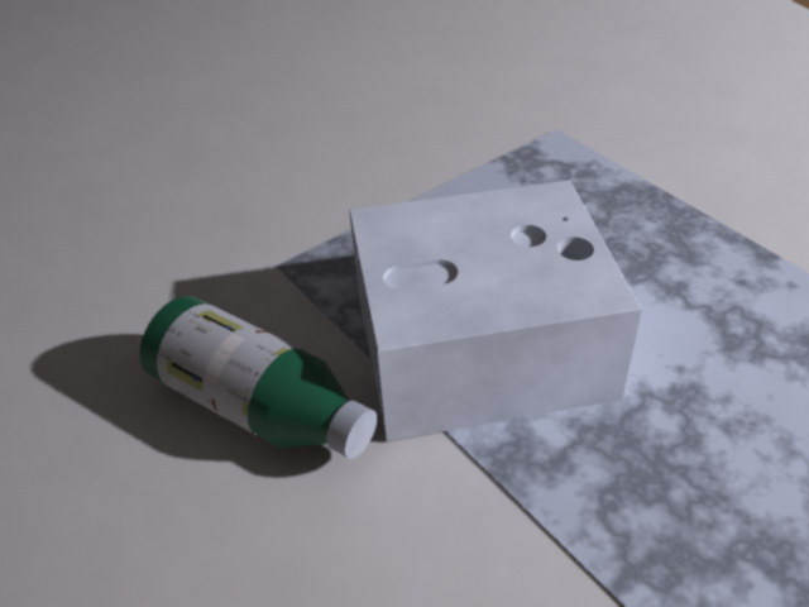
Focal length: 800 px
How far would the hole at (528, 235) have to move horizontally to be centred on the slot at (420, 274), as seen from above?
7 centimeters

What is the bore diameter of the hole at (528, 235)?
2 centimeters

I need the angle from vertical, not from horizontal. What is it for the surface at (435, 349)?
0 degrees

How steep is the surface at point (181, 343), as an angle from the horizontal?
32 degrees

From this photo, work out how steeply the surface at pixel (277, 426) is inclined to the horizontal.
76 degrees

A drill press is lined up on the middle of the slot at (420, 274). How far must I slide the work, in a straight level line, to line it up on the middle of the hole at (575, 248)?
10 centimeters

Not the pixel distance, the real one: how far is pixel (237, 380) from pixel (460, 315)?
13 centimeters

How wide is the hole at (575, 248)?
2 centimeters

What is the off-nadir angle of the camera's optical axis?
46 degrees

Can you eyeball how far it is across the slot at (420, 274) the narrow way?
2 centimeters

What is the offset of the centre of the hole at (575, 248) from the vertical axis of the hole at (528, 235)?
3 centimeters

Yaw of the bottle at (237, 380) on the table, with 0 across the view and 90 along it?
34 degrees

